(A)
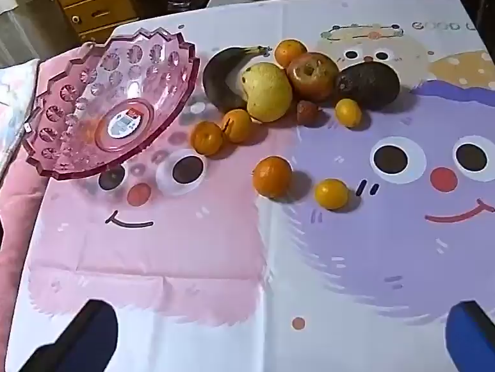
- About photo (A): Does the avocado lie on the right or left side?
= right
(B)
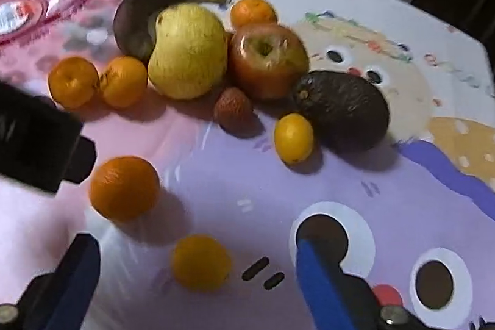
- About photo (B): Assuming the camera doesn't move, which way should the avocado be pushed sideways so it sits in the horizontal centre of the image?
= left
